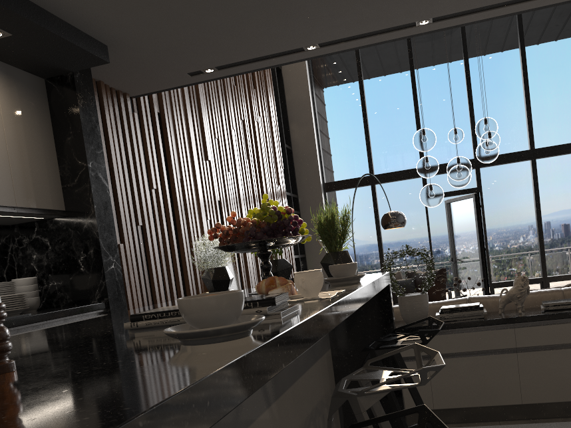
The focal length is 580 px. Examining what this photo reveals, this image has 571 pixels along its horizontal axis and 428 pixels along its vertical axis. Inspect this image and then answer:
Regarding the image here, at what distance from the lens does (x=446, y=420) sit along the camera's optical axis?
3.83 m

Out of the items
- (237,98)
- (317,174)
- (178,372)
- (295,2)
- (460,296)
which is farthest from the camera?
(317,174)

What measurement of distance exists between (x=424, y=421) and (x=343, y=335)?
1629 millimetres

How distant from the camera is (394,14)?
12.2 ft

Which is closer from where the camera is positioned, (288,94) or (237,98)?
(237,98)

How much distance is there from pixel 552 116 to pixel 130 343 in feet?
32.1

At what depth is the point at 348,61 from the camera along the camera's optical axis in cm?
1040

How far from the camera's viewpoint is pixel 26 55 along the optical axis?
3369 millimetres

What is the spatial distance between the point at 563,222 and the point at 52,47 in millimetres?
8375

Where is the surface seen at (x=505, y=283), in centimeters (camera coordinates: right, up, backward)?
(361, -113, -943)

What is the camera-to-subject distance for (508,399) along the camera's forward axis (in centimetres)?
372

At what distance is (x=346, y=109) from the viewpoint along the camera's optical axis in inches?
408

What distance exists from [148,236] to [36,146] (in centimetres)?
115

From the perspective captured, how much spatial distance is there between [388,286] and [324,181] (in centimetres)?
784

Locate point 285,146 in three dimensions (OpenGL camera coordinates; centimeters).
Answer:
(0, 108, -983)

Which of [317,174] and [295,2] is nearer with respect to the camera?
[295,2]

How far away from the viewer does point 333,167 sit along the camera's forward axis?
34.0 feet

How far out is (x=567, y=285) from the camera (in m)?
4.30

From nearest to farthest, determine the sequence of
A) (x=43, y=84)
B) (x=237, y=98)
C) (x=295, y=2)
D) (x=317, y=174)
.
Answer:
(x=295, y=2) < (x=43, y=84) < (x=237, y=98) < (x=317, y=174)

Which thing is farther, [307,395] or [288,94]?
[288,94]

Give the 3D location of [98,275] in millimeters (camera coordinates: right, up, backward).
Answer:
(-1159, -381, -3610)

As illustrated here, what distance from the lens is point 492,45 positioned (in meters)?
9.80

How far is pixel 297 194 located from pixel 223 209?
418cm
